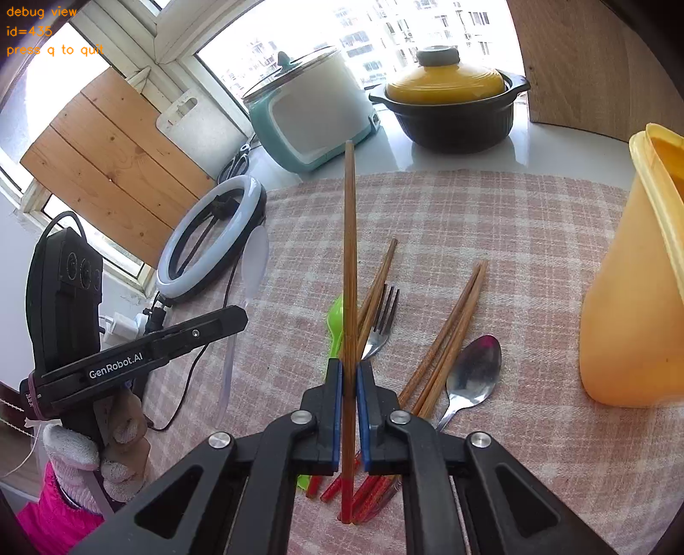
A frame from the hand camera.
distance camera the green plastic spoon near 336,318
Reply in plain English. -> 21.9 cm.
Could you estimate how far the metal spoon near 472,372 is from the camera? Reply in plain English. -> Around 15.3 cm.
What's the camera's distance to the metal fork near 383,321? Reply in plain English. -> Around 20.7 cm.
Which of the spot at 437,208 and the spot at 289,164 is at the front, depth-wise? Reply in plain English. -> Should be the spot at 437,208.
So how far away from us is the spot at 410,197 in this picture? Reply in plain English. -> It's 25.2 cm away.
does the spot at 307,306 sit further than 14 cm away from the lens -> yes
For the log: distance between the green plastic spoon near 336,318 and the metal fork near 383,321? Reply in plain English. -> Around 4.0 cm.
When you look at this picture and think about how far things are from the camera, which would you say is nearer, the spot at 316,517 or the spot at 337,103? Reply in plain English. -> The spot at 316,517.
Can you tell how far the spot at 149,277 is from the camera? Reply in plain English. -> Depth: 46.0 cm.
